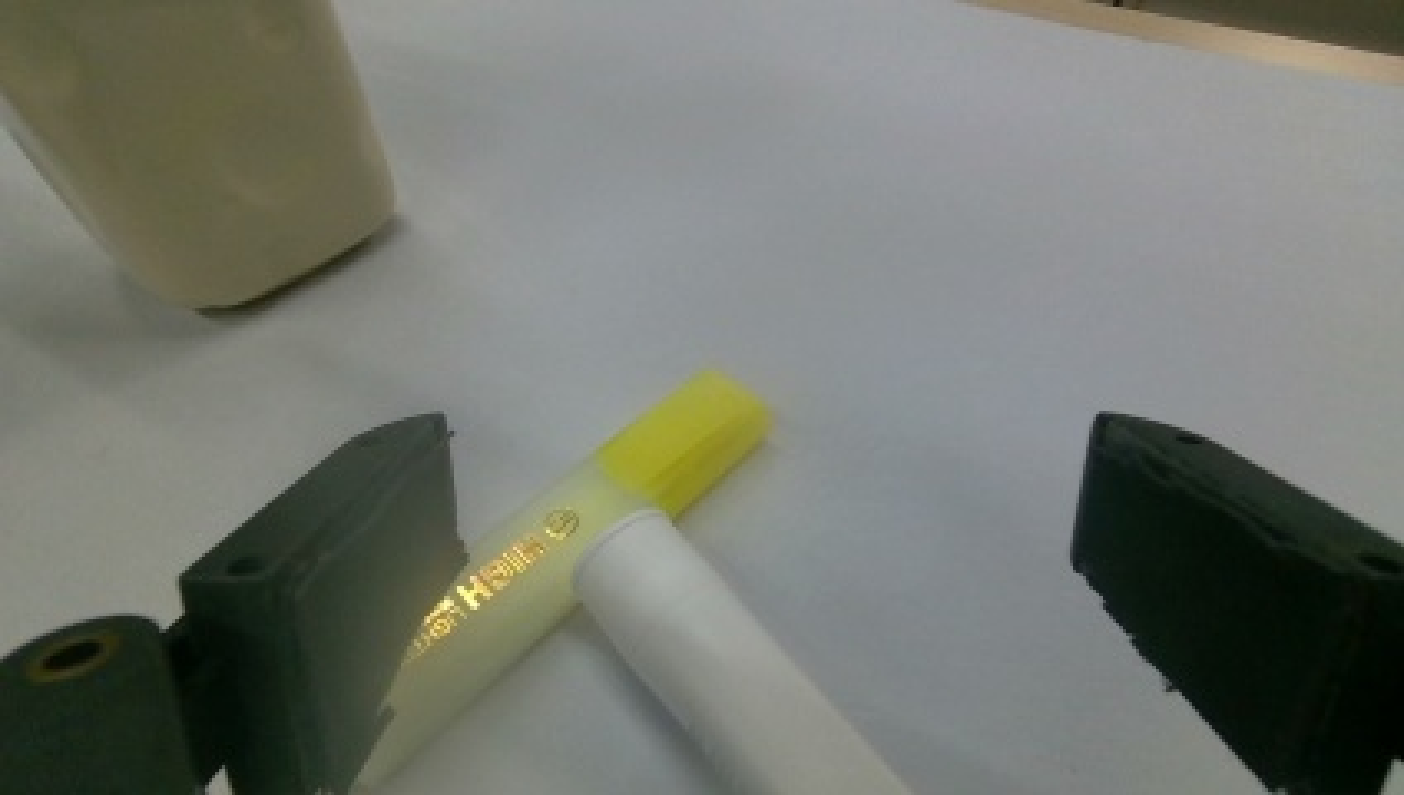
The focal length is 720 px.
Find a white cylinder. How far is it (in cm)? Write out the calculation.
Location: (710, 660)
Opposite edges: (685, 724), (777, 642)
Size in pixels = √((777 − 685)² + (724 − 642)²) = 123 px
Physical size ≈ 2.1 cm
Distance = focal length × physical size / size in pixels = 720 × 2.1 / 123 = 12.3 cm
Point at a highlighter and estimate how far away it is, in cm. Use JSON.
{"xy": [657, 468], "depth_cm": 16.3}
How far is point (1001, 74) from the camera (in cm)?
32.3
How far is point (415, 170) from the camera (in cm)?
27.9
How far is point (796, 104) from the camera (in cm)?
30.9
